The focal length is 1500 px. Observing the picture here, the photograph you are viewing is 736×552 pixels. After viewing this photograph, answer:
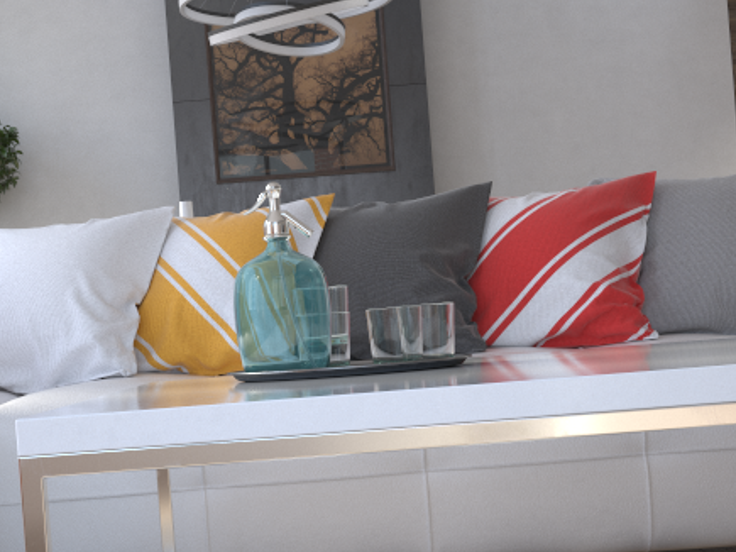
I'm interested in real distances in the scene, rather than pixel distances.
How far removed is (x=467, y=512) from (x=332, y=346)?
0.80 m

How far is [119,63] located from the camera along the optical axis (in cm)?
917

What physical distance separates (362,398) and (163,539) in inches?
44.8

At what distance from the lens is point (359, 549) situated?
2.77 meters

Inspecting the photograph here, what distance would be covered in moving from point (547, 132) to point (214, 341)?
614 centimetres

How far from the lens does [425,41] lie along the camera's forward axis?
9.24m

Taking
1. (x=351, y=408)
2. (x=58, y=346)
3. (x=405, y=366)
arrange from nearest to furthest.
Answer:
(x=351, y=408)
(x=405, y=366)
(x=58, y=346)

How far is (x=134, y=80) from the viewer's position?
917 centimetres

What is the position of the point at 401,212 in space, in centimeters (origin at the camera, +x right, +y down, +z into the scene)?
(8, -15, 353)

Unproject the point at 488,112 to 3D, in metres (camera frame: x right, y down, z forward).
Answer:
(0.73, -0.99, 9.24)

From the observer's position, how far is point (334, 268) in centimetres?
347

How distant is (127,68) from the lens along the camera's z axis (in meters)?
9.17

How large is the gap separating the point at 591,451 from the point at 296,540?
0.57 m

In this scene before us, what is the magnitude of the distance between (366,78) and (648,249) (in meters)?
5.48

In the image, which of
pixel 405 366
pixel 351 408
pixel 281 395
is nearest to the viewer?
pixel 351 408

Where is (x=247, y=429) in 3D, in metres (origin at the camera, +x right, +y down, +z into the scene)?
(-0.11, 0.13, 1.31)

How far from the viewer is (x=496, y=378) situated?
143 centimetres

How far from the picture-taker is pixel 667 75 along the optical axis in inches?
365

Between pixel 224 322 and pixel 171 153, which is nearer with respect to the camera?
pixel 224 322

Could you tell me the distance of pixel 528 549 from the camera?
2.79 metres

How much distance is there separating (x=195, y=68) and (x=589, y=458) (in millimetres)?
6445

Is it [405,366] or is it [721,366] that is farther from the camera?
[405,366]
